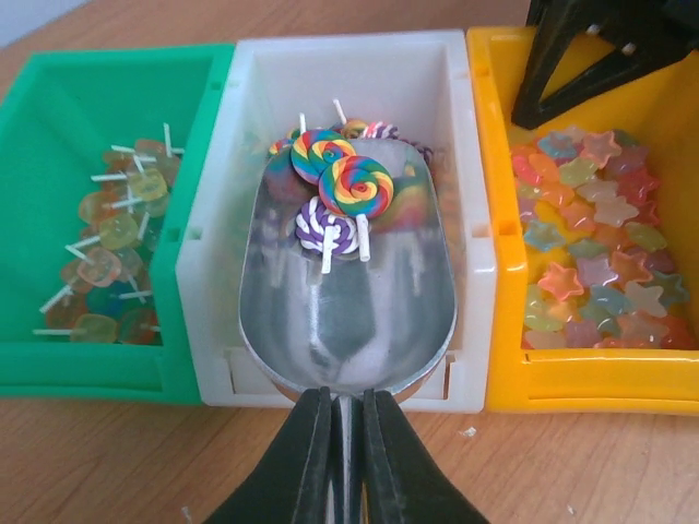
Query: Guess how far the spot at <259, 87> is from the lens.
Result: 0.228 m.
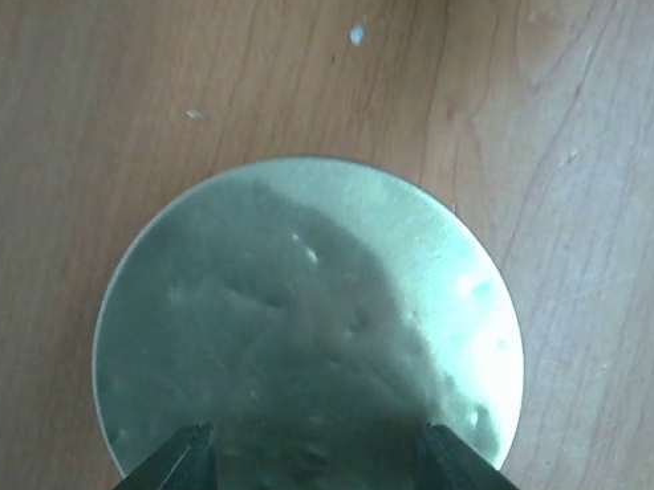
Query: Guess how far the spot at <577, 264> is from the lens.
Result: 0.163 m.
